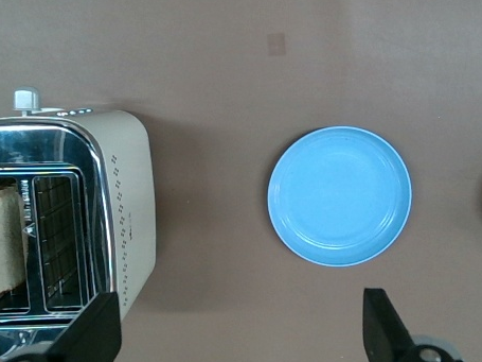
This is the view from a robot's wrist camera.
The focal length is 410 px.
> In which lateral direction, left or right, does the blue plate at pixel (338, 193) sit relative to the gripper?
Right.
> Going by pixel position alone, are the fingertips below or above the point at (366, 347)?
Above.
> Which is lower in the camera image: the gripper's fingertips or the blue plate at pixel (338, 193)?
The gripper's fingertips.
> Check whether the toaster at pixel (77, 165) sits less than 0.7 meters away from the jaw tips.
Yes.
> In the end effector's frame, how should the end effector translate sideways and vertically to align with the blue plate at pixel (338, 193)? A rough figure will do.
Right by 11 centimeters; down by 5 centimeters.
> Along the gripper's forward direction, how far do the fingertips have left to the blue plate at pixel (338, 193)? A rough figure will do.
41 centimeters.
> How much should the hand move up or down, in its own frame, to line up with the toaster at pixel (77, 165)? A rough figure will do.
Up by 2 centimeters.
